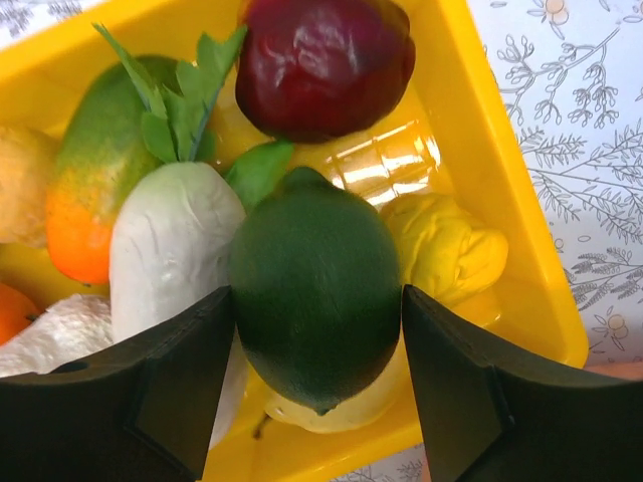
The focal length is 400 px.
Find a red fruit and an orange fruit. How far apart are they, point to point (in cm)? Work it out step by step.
Red fruit: at (327, 65), depth ≈ 16.7 cm
Orange fruit: at (18, 310), depth ≈ 20.8 cm
Offset in the image plane ≈ 19.8 cm
Depth offset = 20.8 − 16.7 = 4.1 cm
Total distance = √(offset in the image plane² + depth offset²) = √(19.8² + 4.1²) = 20.2 cm
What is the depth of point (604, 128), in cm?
24.0
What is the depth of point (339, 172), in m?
0.236
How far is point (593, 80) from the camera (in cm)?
23.7
